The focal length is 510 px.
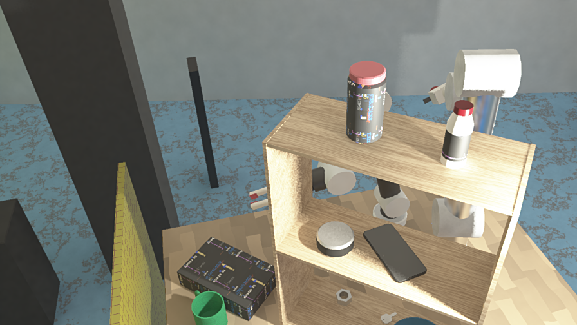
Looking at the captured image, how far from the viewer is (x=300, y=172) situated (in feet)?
3.832

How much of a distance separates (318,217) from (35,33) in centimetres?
115.2

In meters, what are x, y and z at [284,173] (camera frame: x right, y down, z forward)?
(-0.009, 0.024, 1.086)

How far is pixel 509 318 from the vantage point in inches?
52.96

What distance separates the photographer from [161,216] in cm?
227.9

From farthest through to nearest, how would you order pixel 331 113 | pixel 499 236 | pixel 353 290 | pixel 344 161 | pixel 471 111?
pixel 499 236, pixel 353 290, pixel 331 113, pixel 344 161, pixel 471 111

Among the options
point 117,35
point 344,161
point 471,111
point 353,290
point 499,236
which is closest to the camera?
point 471,111

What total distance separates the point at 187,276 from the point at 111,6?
3.074 feet

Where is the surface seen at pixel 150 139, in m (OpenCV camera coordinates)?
(-0.582, -0.096, 2.151)

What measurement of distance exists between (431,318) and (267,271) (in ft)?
1.505

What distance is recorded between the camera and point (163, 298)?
175.1 centimetres

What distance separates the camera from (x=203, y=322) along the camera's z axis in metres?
1.301

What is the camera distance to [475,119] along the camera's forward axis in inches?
45.86

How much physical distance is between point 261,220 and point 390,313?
0.518m

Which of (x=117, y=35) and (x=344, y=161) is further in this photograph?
(x=117, y=35)

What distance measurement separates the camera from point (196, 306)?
1352 millimetres

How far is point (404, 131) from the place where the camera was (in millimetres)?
977

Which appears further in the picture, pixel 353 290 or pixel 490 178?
pixel 353 290

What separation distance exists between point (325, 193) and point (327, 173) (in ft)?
5.299

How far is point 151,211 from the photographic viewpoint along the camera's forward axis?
2248 millimetres

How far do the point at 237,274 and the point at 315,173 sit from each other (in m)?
0.358

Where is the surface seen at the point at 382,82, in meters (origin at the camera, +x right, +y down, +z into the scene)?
(0.162, -0.138, 0.880)
